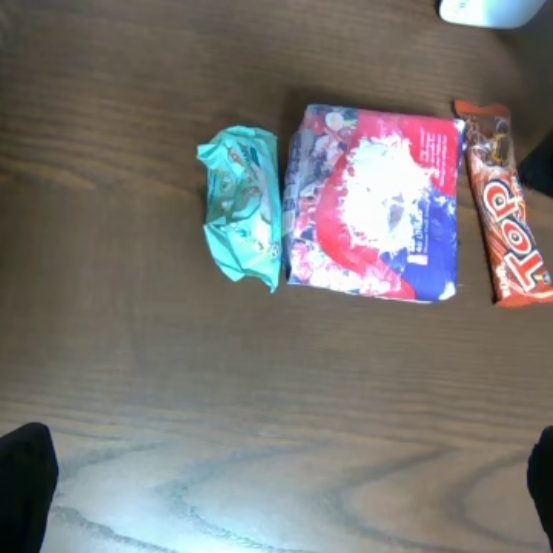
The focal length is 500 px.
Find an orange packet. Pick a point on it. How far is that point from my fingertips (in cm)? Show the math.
Where the fingertips would meet: at (284, 453), depth ≈ 9.5 cm
Orange packet: at (523, 278), depth ≈ 39.3 cm
Ahead = object depth - fingertip depth = 39.3 - 9.5 = 29.8 cm
Right of the fingertips ≈ 18.5 cm
Down from the fingertips ≈ -3.2 cm
Straight-line distance = √(ahead² + right² + down²) = √(29.8² + 18.5² + (-3.2)²) = 35.2 cm
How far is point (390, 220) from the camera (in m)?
0.343
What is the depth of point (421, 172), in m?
0.350
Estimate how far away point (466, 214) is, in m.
0.417
